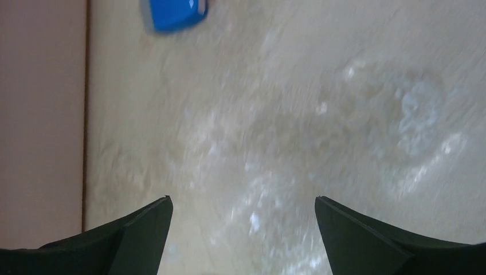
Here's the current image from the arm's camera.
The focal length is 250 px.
The arm's lateral step to align the jaws with the small blue block is 5.3 cm left.
Judging by eye, the small blue block is 19.7 cm from the camera.
